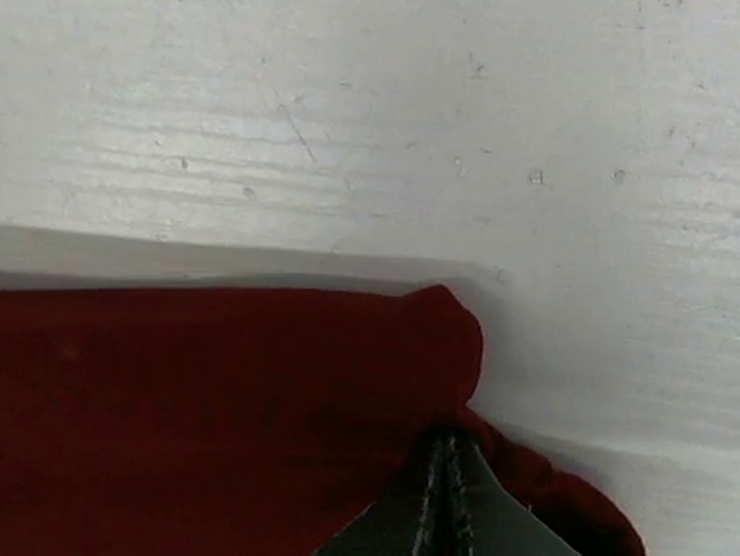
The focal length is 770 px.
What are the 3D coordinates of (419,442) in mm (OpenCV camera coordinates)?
(9, 30, 137)

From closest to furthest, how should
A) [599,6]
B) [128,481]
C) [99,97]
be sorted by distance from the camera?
[599,6], [99,97], [128,481]

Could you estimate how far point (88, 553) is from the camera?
17.3cm

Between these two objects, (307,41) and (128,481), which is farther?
(128,481)

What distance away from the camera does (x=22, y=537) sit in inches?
6.88

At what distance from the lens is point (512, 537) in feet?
0.290

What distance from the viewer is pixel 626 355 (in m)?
0.137

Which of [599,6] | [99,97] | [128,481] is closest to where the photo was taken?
[599,6]

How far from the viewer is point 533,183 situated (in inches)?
4.97

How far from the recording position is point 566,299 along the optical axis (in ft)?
0.441

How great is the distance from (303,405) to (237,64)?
0.207ft

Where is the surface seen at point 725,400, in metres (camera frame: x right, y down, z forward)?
(0.068, 0.023, 0.137)

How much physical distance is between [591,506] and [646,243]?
0.187ft

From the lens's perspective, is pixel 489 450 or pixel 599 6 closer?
pixel 599 6

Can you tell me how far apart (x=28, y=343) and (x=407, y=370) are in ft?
0.242

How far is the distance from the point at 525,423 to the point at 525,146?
5.7cm

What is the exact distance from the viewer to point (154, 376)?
152mm

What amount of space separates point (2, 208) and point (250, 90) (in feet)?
0.183

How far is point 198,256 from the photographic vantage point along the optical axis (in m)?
0.146

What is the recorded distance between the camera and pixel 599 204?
125 millimetres

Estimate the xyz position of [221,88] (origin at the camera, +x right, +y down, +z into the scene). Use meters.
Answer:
(-0.024, -0.031, 0.130)

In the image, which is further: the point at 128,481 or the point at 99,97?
the point at 128,481

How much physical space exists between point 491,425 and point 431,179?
5.2cm
